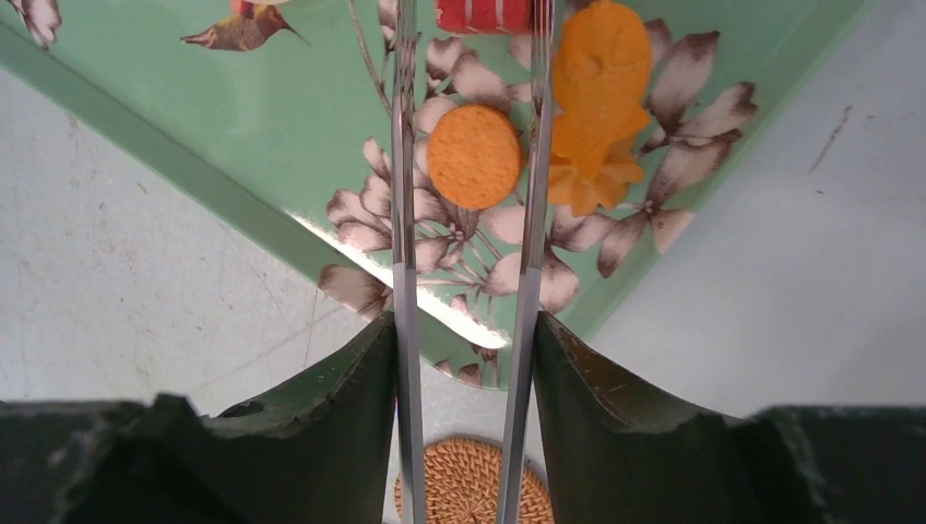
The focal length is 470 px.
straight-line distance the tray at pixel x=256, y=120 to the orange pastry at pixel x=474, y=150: 11 cm
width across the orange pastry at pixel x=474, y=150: 4 cm
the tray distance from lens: 23 cm
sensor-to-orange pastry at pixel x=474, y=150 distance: 20 cm
